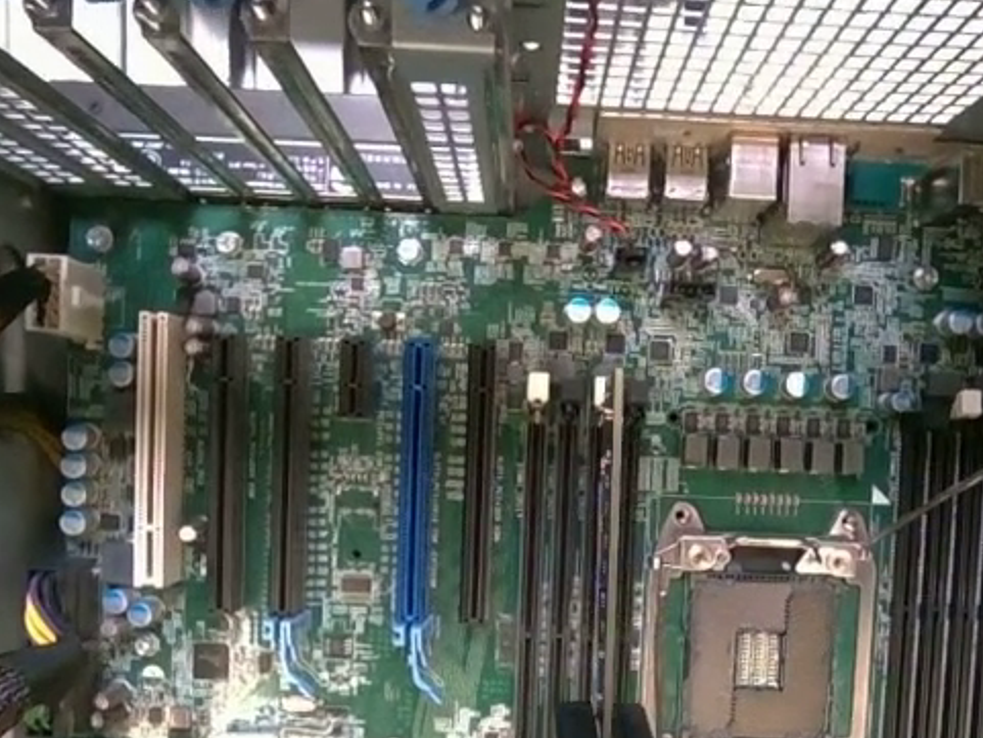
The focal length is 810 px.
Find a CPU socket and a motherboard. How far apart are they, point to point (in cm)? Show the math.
CPU socket: pixel (761, 651), depth ≈ 26.9 cm
Motherboard: pixel (399, 659), depth ≈ 26.8 cm
Gap in the image plane ≈ 12.1 cm
Depth gap = 26.9 - 26.8 = 0.1 cm
Total distance = sqrt(gap in the image plane^2 + depth gap^2) = sqrt(12.1^2 + 0.1^2) = 12.1 cm
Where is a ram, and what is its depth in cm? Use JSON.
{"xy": [610, 575], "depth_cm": 26.2}
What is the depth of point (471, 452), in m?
0.26
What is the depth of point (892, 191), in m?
0.26
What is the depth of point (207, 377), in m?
0.26
